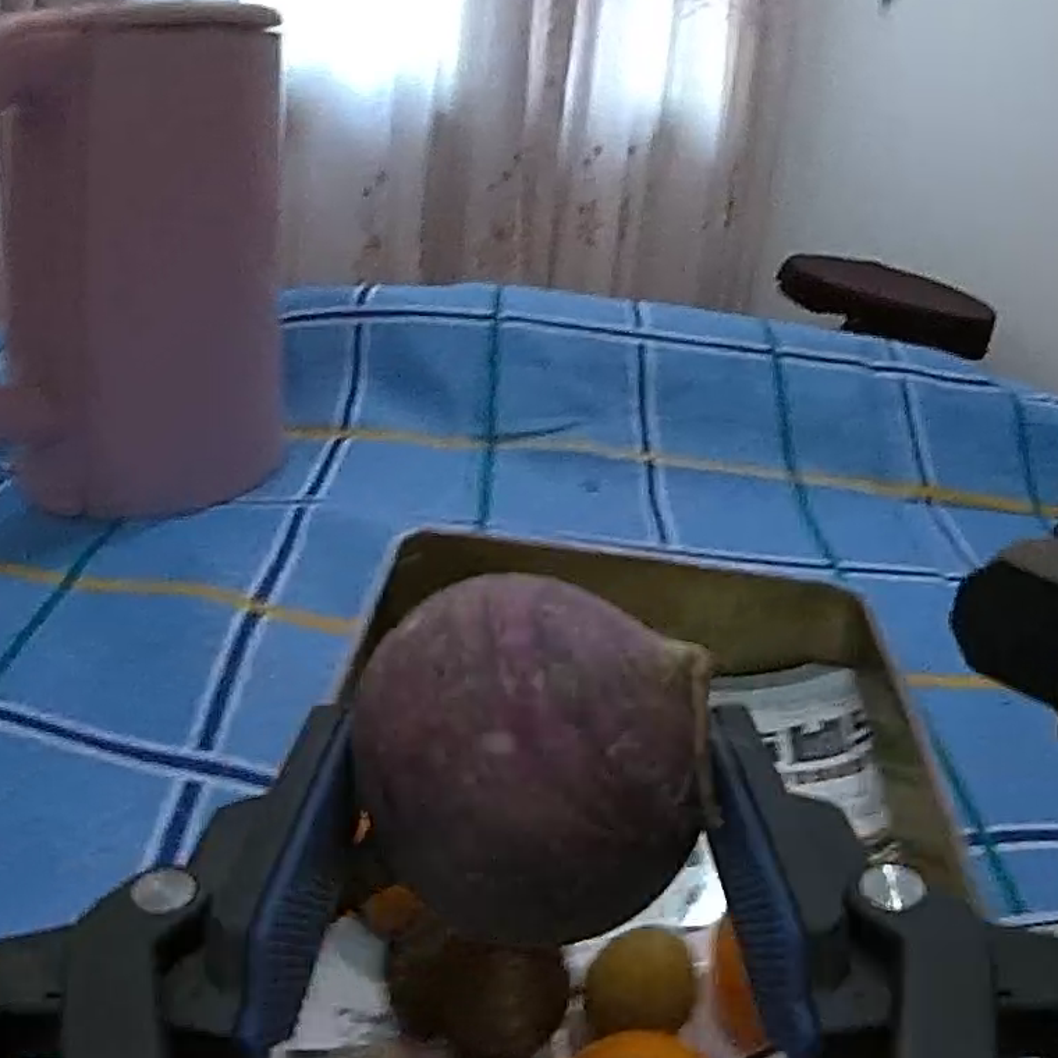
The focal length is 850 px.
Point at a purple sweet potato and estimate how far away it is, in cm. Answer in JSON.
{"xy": [525, 730], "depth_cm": 9.3}
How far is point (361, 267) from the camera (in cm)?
124.8
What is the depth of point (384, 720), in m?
0.099
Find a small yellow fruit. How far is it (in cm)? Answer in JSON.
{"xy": [641, 982], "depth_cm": 15.3}
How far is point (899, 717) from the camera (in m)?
0.212
